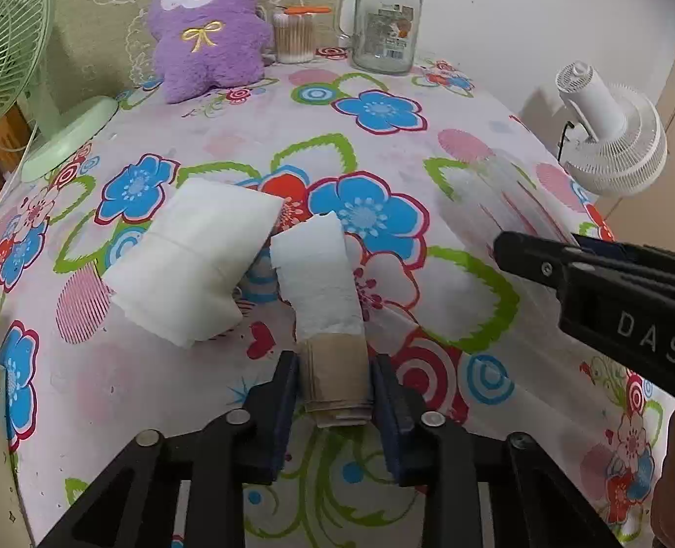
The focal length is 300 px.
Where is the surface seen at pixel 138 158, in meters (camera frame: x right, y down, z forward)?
(-0.172, -0.102, 0.206)

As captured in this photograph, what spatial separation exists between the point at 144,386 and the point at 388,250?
0.142 meters

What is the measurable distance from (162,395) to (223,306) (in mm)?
53

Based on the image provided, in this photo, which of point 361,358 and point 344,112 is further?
point 344,112

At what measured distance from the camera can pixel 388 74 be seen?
11.84 inches

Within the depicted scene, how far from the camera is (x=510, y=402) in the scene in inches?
4.54

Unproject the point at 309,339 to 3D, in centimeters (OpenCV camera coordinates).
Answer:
(-1.1, 2.6, 11.7)

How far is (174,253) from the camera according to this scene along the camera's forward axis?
126mm

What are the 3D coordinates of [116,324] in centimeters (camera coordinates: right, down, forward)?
(-11.8, 2.6, 12.8)

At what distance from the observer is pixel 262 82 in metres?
0.279

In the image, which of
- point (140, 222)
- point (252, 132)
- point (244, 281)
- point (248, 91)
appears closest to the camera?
point (244, 281)

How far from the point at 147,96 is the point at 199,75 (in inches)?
4.43

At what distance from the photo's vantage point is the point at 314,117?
0.231m

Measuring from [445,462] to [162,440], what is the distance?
7.3 centimetres

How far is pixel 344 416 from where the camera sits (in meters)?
0.103

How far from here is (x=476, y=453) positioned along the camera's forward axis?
6.5cm

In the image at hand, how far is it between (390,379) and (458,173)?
0.165 metres

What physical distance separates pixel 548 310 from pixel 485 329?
4.6 cm

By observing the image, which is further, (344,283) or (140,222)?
(140,222)

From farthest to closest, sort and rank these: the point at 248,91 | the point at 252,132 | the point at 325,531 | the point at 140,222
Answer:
the point at 248,91 → the point at 252,132 → the point at 140,222 → the point at 325,531

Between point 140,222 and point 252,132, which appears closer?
point 140,222

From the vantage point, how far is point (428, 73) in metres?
0.316

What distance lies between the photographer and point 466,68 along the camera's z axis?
0.431 metres
